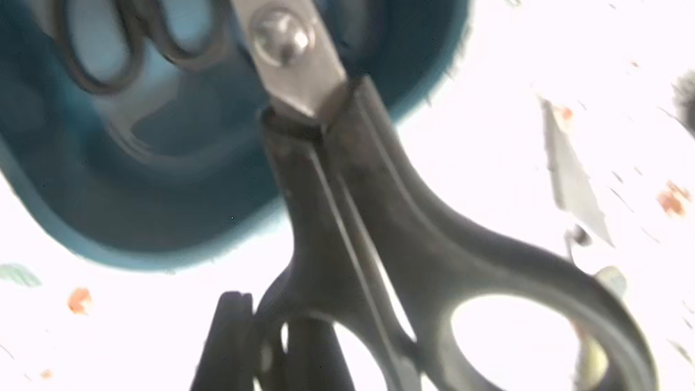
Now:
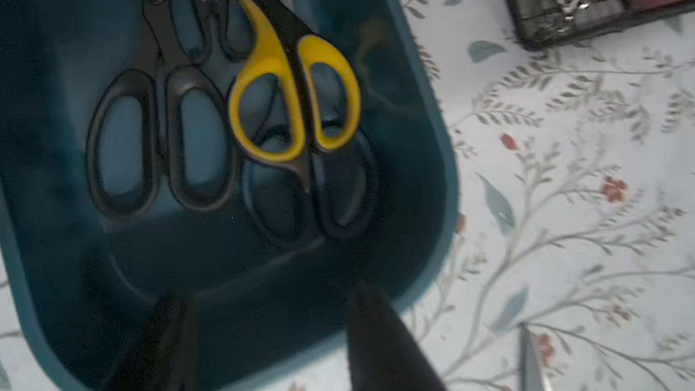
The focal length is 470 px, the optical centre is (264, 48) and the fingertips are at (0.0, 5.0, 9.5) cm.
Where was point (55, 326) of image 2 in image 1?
[77, 214]
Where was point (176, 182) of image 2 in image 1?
[163, 43]
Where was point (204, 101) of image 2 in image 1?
out of view
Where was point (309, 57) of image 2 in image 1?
out of view
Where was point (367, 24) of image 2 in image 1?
out of view
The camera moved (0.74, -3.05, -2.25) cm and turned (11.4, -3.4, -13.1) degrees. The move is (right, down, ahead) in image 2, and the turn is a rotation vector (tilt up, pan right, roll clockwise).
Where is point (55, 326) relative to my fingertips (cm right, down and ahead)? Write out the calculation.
Match in image 1: (77, 214)
Lens distortion: small, but non-square pixels can throw off triangulation
Estimated depth ~ 15.9 cm
Right of the camera ~ -7.1 cm
Down from the camera ~ 8.8 cm
Offset = (right, down, depth) - fingertips = (-7.1, 8.8, 15.9) - (0.0, 5.0, 9.5) = (-7.1, 3.8, 6.4) cm
Would the fingertips close on that exact spot? no
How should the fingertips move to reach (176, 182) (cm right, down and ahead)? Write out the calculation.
Match in image 1: (163, 43)
Lens distortion: small, but non-square pixels can throw off triangulation
Estimated depth ~ 22.0 cm
Right of the camera ~ -4.1 cm
Down from the camera ~ 5.9 cm
Offset = (right, down, depth) - fingertips = (-4.1, 5.9, 22.0) - (0.0, 5.0, 9.5) = (-4.1, 0.9, 12.5) cm
Would the fingertips close on that exact spot? no
